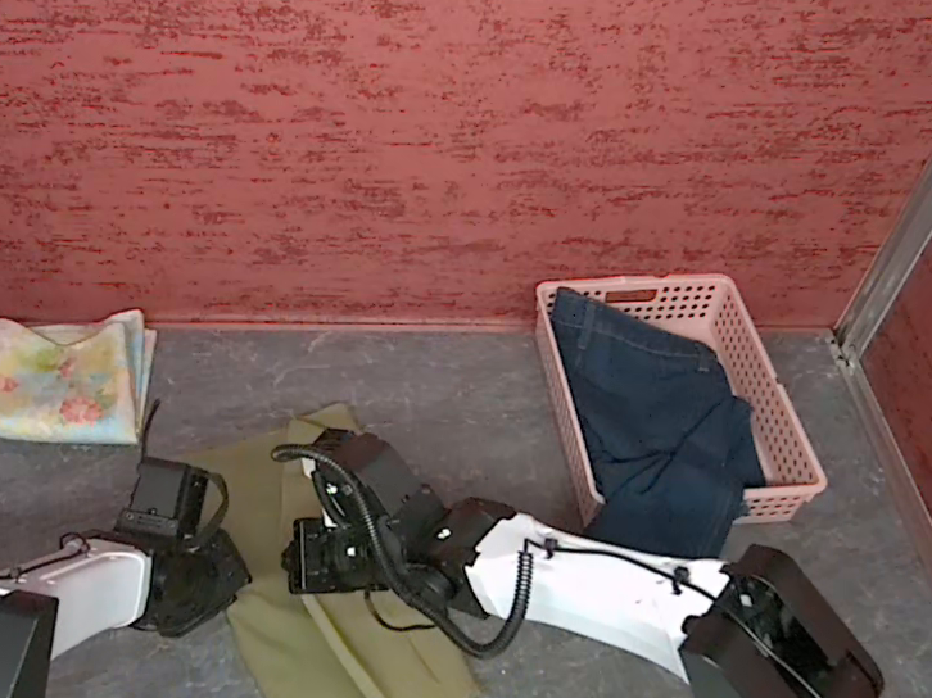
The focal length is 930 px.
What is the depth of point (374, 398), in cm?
117.5
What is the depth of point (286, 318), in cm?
127.9
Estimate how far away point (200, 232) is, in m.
1.155
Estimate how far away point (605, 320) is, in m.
1.170
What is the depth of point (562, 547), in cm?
62.3
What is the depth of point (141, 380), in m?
1.169
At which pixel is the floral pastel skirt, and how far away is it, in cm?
(63, 379), 114.7 cm
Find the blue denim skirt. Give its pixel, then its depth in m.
(621, 357), 1.174 m
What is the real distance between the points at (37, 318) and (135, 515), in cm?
59.3
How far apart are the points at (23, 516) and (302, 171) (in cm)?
50.7
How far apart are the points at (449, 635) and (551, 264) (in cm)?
66.8
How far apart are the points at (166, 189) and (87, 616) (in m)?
0.631
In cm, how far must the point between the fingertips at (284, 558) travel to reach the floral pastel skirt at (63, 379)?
42.5
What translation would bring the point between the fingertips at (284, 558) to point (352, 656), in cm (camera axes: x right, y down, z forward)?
6.7, 8.3, -4.6
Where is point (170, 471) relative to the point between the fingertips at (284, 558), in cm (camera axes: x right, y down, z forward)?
-8.8, -9.1, -10.6
